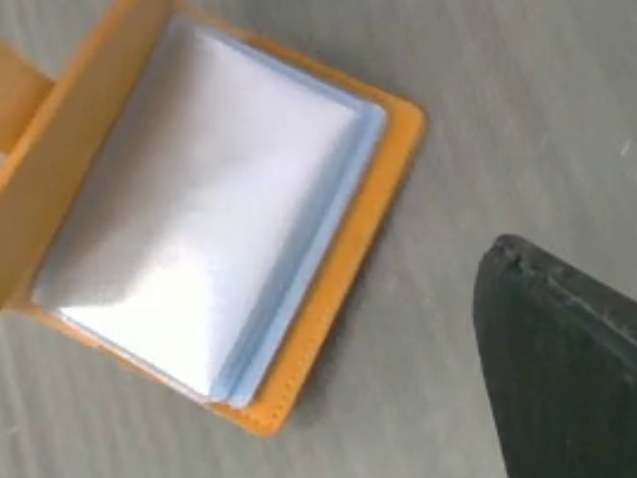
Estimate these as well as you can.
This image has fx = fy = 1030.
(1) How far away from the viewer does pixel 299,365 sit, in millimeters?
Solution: 291
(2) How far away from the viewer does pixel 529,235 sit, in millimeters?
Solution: 283
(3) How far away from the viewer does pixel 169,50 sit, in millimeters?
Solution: 283
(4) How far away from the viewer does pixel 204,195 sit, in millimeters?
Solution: 279
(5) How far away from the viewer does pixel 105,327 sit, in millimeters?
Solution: 280
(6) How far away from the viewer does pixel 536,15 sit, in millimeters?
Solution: 286
